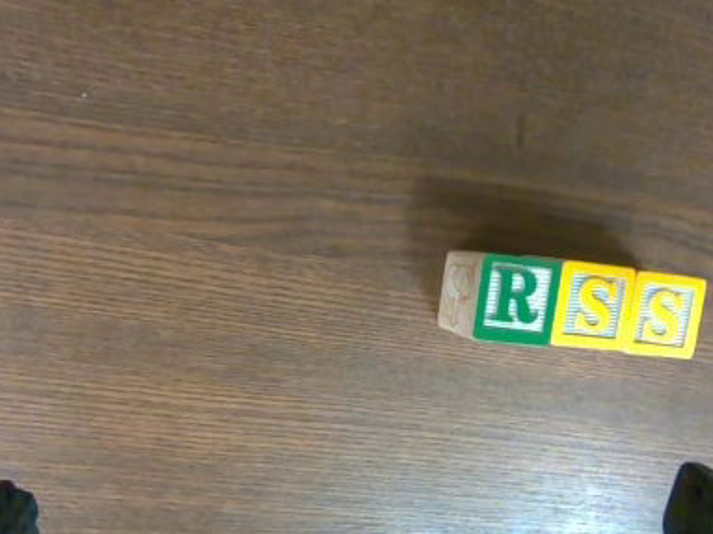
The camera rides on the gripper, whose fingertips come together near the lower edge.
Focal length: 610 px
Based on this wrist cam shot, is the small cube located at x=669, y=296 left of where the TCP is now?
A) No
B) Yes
A

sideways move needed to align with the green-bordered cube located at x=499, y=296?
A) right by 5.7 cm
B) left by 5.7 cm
A

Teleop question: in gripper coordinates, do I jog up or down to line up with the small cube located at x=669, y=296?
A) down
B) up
A

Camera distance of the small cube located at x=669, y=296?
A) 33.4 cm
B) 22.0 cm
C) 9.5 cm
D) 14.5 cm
B

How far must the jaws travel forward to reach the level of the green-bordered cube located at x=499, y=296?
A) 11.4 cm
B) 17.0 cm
A

